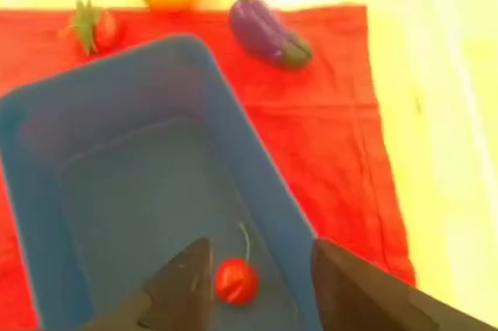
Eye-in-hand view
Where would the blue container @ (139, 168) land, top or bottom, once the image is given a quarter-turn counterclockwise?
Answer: bottom
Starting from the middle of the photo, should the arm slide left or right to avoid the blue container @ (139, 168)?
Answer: right
